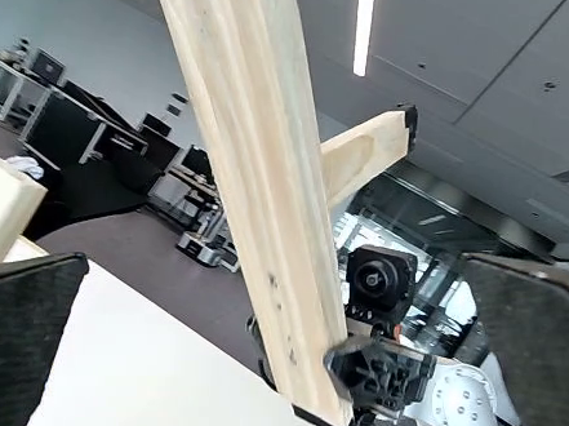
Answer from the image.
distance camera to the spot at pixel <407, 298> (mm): 279
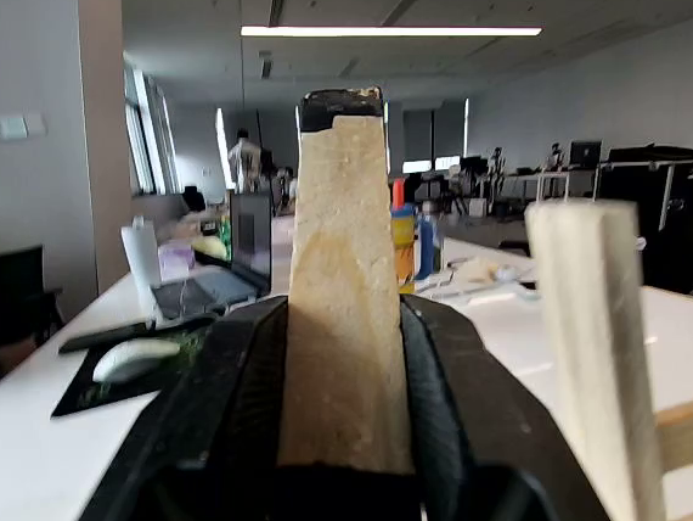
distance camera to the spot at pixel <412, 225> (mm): 535
